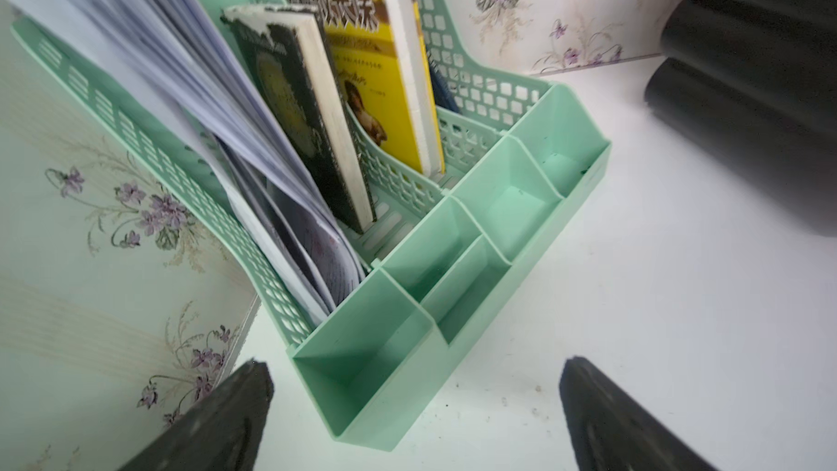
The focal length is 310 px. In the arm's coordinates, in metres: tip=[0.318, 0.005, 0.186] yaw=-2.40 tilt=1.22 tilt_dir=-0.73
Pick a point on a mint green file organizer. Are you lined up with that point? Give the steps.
Mint green file organizer: at (450, 235)
Spot straight below the gripper: (479, 444)
Error right in the image ≈ -0.002 m
Error up in the image ≈ 0.134 m
Image right, in the arm's axes = (cos(yaw), sin(yaw)) = (cos(-2.40), sin(-2.40)) = (-0.737, -0.675)
Image up, in the arm's axes = (-sin(yaw), cos(yaw)) = (0.675, -0.737)
Move = error right * image right + error up * image up = -0.002 * (-0.737, -0.675) + 0.134 * (0.675, -0.737) = (0.092, -0.097) m
New position = tip + move = (0.318, 0.005) + (0.092, -0.097) = (0.410, -0.092) m
Length of the move = sqrt(0.092^2 + (-0.097)^2) = 0.134 m
Lined up (within 0.02 m)? 0.134 >= 0.02, so no
